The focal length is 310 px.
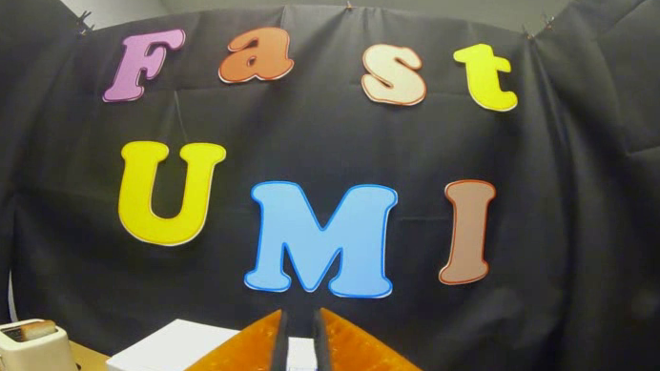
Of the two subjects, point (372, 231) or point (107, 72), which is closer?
point (372, 231)

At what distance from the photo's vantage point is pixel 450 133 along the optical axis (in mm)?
754

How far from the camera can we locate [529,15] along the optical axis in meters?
1.549

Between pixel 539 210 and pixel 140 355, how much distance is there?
959 millimetres

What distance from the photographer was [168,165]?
72.0 centimetres

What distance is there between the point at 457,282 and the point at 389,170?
0.350 m

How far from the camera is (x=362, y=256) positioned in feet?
2.198

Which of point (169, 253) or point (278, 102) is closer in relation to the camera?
point (169, 253)

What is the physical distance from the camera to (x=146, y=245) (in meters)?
0.665

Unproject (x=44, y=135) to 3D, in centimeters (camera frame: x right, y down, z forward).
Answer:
(-91.8, -19.0, 68.3)

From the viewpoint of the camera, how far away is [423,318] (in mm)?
650

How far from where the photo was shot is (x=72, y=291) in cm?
61.3

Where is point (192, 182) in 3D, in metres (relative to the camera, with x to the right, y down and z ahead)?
(-0.334, -0.008, 0.708)

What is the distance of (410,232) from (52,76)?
129.1 cm

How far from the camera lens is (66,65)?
76.0cm

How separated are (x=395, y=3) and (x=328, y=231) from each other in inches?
75.70

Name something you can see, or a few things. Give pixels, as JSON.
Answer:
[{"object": "white toaster", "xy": [30, 354]}]
